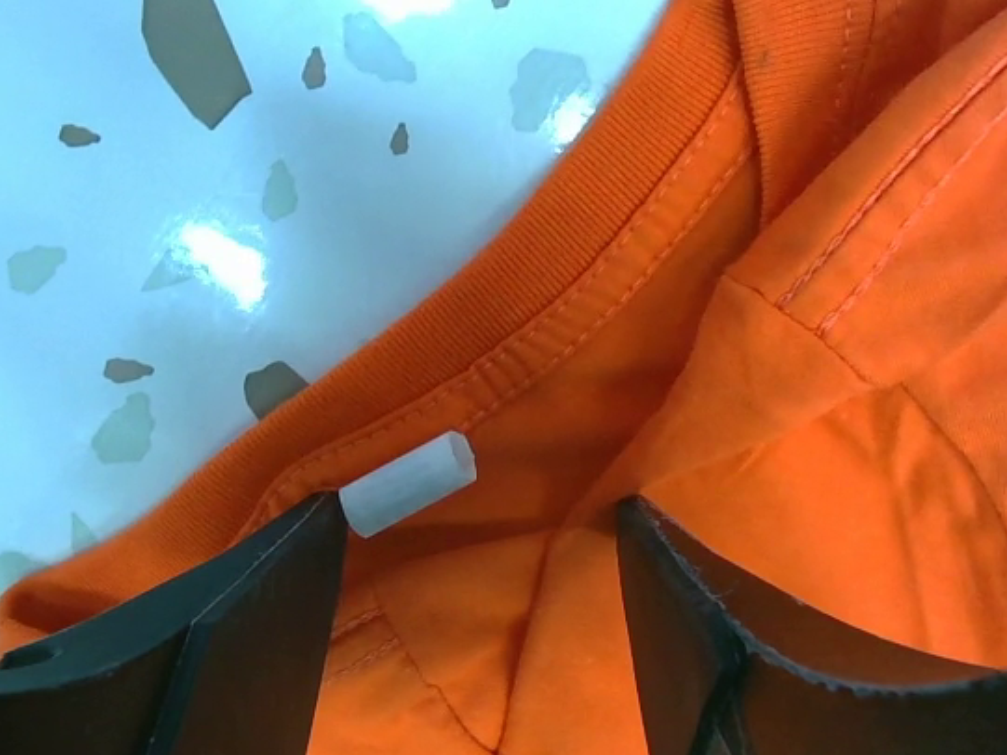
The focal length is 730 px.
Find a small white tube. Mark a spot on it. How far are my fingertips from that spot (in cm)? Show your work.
Where the fingertips would meet: at (478, 509), depth: about 14.8 cm
Small white tube: at (408, 482), depth: about 13.8 cm
Forward = object depth - fingertip depth = 13.8 - 14.8 = -1.0 cm
Right of the fingertips: about -1.3 cm
Down from the fingertips: about -0.7 cm
Total distance = sqrt(forward^2 + right^2 + down^2) = sqrt((-1.0)^2 + (-1.3)^2 + (-0.7)^2) = 1.8 cm
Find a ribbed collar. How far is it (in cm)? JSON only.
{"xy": [525, 309], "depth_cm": 13.7}
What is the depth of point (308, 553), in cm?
12.1
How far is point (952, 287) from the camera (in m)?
0.128
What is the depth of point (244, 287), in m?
0.132
